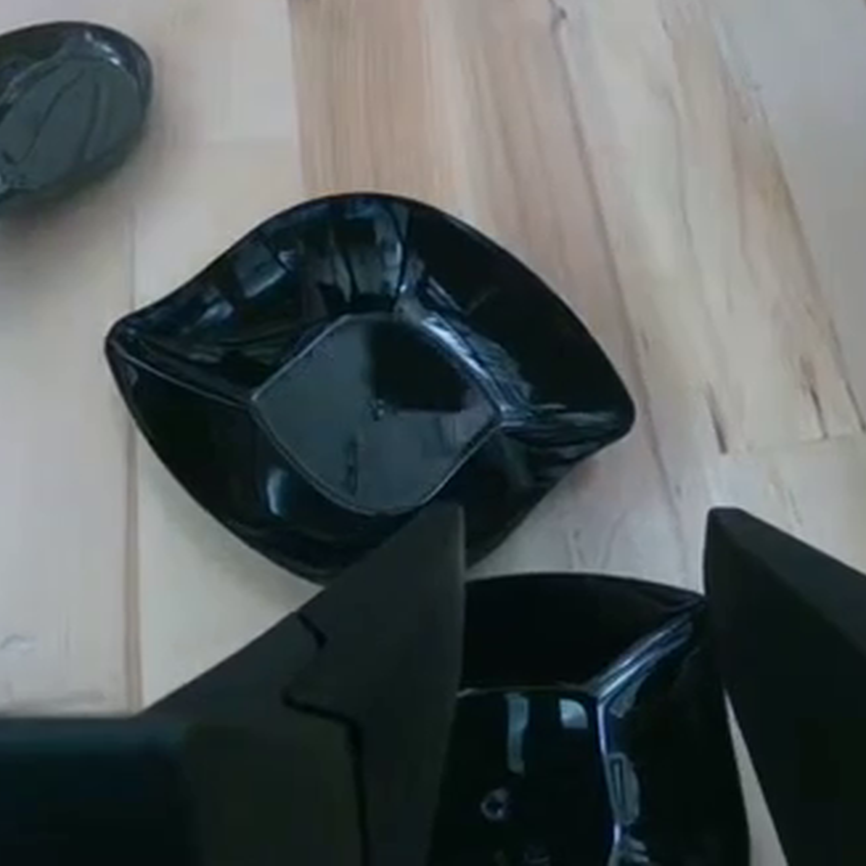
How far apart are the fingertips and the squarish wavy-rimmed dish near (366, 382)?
8.7 cm
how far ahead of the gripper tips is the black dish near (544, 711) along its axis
3.1 cm
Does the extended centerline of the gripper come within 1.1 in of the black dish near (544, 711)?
No
